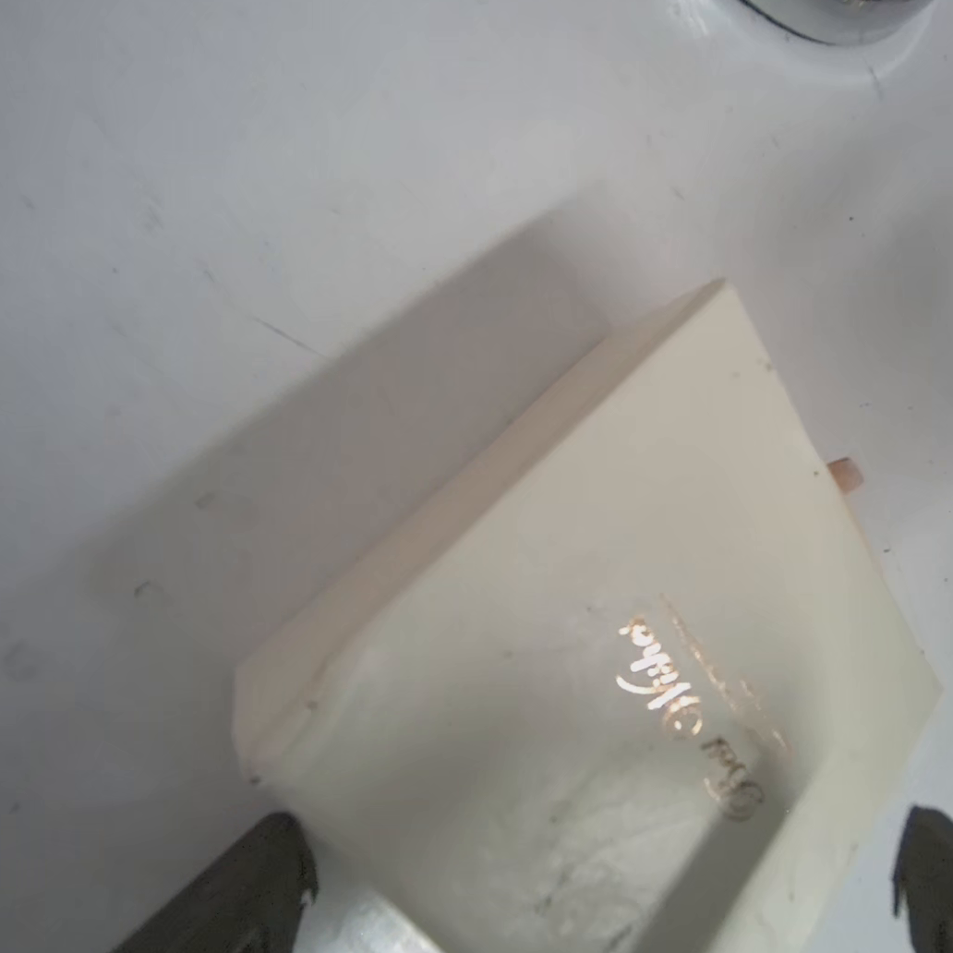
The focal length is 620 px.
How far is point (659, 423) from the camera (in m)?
0.100
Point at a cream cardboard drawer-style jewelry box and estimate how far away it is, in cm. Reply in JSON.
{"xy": [588, 712], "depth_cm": 8.8}
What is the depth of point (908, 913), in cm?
8.6
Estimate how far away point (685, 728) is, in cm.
9.6
